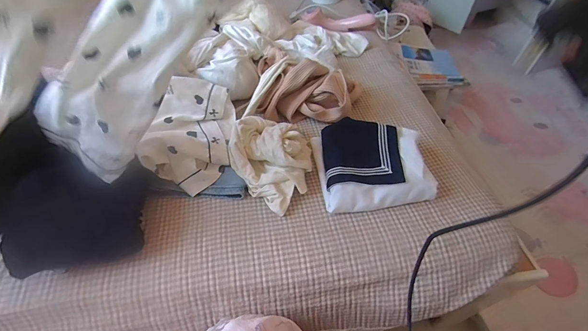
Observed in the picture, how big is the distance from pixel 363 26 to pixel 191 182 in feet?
2.727

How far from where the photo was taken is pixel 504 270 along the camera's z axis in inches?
20.47

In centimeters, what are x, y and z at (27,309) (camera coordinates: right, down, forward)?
(-43.1, 23.3, 48.0)

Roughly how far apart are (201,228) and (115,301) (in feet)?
0.580

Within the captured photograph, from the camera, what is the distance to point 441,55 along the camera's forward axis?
1.156m

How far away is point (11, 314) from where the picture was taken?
0.479 meters

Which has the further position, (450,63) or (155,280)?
(450,63)

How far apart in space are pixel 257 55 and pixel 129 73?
0.437 metres

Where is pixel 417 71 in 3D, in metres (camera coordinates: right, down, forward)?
(0.501, -0.380, 1.159)

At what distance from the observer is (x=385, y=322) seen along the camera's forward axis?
55.8 centimetres

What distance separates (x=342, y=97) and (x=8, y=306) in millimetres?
749

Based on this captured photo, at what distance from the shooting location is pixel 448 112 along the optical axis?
4.285 ft

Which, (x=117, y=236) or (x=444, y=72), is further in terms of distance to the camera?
(x=444, y=72)

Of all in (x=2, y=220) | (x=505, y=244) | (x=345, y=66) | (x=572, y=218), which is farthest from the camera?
(x=572, y=218)

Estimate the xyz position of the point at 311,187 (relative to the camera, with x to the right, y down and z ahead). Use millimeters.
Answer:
(38, 48, 633)

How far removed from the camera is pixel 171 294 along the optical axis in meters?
0.499

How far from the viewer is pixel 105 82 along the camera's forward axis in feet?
1.443

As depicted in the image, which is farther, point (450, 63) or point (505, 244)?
point (450, 63)

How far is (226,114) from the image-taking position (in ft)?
2.320

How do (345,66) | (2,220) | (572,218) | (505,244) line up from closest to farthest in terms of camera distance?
(2,220), (505,244), (345,66), (572,218)

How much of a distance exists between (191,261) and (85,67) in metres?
0.357

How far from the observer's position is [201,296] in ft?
1.657

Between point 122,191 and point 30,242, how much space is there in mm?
146
